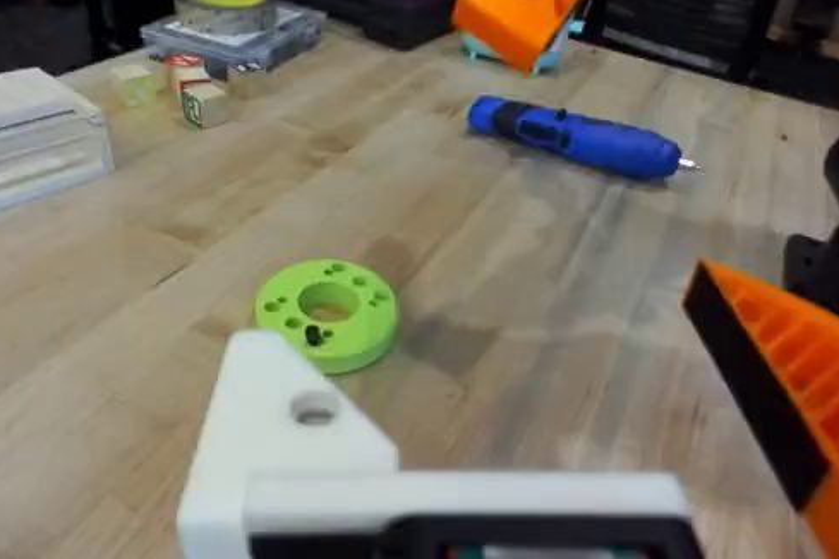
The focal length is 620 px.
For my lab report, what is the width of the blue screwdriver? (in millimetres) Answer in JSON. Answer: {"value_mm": 44}
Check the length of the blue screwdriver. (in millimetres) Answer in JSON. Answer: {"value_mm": 228}
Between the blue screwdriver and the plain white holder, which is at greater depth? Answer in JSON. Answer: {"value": "blue screwdriver"}
